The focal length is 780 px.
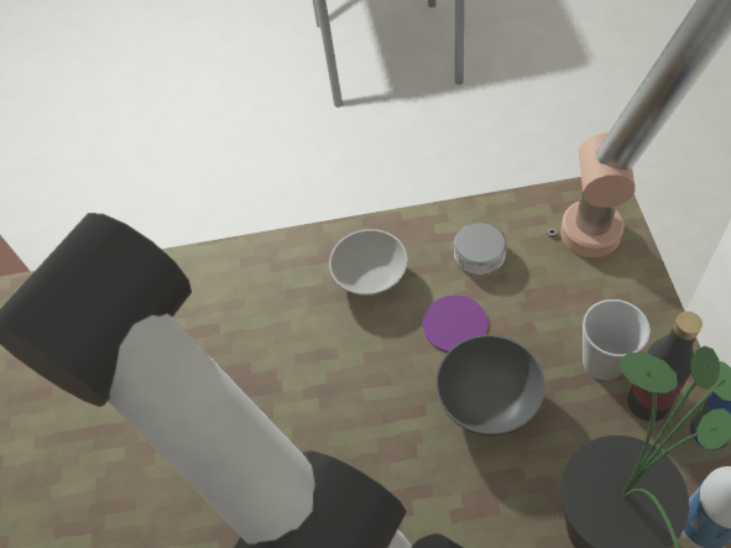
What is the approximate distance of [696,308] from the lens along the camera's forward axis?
1.773m

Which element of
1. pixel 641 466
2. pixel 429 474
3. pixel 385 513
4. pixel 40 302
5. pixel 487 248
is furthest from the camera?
pixel 487 248

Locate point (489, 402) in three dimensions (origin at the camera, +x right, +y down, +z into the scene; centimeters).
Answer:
(18.0, 18.7, 112.0)

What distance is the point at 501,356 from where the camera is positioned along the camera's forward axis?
113.5cm

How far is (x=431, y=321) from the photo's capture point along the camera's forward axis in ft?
3.953

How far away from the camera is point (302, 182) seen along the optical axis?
2.247m

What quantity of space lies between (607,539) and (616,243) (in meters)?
0.516

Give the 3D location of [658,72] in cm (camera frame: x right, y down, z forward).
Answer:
(36.8, -25.3, 96.5)

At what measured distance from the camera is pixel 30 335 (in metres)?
0.494

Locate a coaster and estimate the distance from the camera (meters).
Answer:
[453,321], 1.201 meters

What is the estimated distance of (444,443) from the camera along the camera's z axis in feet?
3.600

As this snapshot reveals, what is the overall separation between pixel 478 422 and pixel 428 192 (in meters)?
1.167

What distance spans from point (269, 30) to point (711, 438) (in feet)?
7.251

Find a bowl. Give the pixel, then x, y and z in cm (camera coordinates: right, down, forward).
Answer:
(367, 262), at (0.5, -1.8, 127.7)

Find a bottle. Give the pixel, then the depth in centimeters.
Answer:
[724,507], 87.4 centimeters

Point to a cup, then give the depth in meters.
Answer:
(611, 335), 1.138 meters

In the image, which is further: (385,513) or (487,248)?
(487,248)

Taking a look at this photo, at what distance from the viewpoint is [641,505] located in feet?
2.926

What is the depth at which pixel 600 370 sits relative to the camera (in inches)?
43.15

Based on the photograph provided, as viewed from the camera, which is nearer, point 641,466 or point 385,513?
point 385,513

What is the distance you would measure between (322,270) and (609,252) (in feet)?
1.529
